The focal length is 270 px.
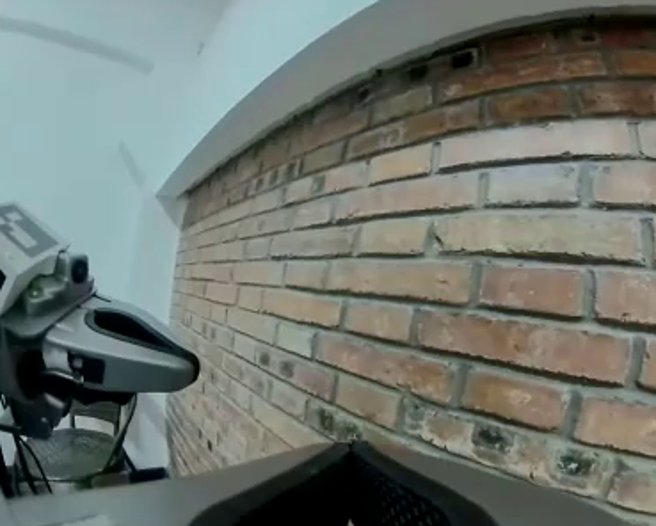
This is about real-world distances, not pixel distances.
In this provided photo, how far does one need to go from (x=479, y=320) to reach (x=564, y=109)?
27.5 cm

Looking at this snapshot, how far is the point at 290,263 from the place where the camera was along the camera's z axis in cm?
52.7

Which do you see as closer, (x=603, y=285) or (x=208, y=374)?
(x=603, y=285)

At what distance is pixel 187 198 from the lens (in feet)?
4.114

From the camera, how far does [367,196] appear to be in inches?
16.55

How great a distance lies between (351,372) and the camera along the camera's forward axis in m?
0.372

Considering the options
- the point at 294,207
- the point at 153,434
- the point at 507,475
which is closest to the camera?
the point at 507,475

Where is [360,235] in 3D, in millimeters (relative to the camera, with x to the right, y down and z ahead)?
(49, -43, 417)

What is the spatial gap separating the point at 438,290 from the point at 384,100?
347 millimetres

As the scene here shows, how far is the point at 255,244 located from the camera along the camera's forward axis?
650 mm

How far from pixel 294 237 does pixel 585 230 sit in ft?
1.518

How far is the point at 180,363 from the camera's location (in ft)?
0.542

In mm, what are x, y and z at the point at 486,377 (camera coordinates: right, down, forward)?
(170, 119, 238)

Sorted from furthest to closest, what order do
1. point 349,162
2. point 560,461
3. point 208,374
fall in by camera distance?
1. point 208,374
2. point 349,162
3. point 560,461

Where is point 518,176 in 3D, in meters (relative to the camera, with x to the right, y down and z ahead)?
(0.211, -0.107, 0.263)

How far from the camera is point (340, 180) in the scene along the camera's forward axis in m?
0.474

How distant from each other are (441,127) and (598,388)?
37.1cm

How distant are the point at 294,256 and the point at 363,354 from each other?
0.248 metres

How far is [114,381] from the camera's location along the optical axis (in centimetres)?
13.4

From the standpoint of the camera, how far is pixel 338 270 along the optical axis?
0.429 m

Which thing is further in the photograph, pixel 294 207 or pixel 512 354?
pixel 294 207

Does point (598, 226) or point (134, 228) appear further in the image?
point (134, 228)

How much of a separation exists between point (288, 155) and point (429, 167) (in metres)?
0.374
